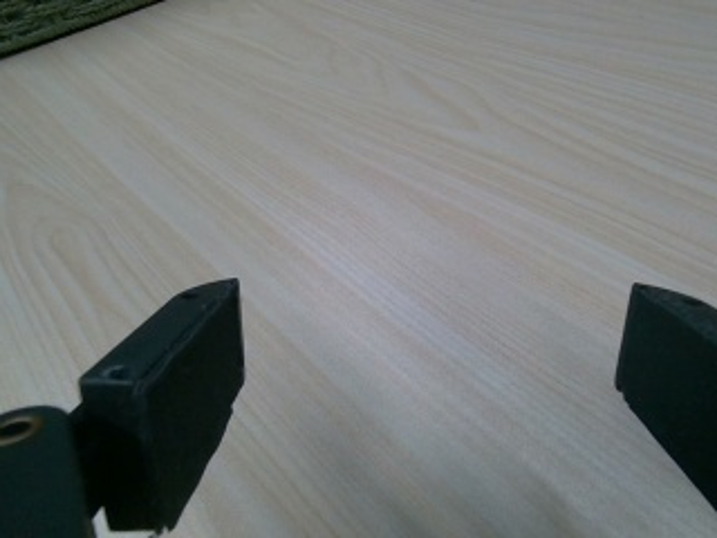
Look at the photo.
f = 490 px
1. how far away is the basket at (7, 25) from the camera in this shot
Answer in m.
0.323 m.
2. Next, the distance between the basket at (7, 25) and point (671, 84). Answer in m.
0.396 m.
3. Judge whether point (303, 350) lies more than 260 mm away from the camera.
No.
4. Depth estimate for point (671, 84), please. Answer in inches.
9.1 in.
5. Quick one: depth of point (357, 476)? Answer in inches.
5.1 in.
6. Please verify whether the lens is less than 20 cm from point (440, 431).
Yes.
